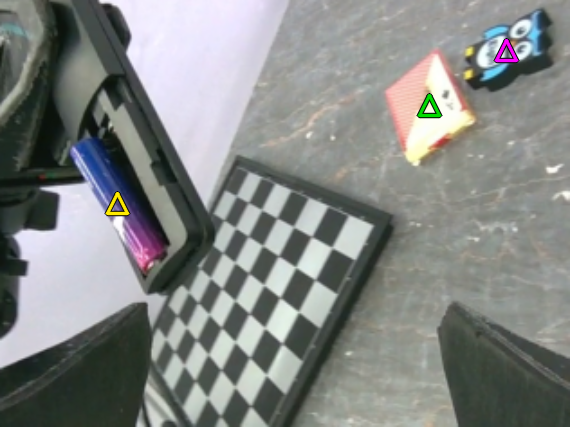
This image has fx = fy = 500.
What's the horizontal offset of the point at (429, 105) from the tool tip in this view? 118 millimetres to the right
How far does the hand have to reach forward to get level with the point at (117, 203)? 21 millimetres
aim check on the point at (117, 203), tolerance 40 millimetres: No
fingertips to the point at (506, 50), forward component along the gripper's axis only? 311 millimetres
